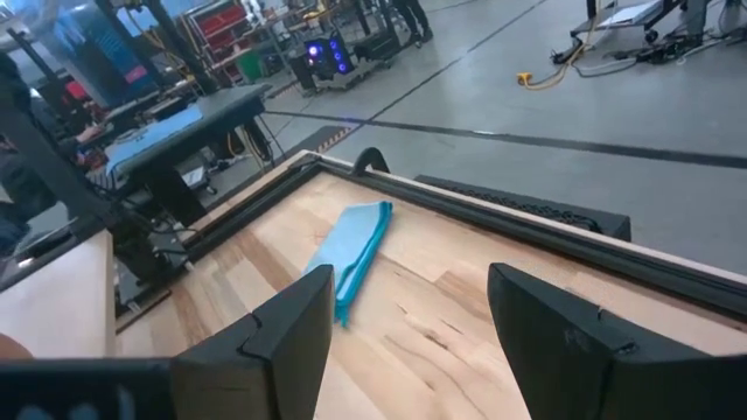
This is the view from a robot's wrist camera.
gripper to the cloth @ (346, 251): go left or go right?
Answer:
left
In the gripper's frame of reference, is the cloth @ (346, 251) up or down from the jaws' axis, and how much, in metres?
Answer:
down by 0.174
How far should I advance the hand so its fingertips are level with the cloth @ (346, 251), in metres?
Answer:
0.368
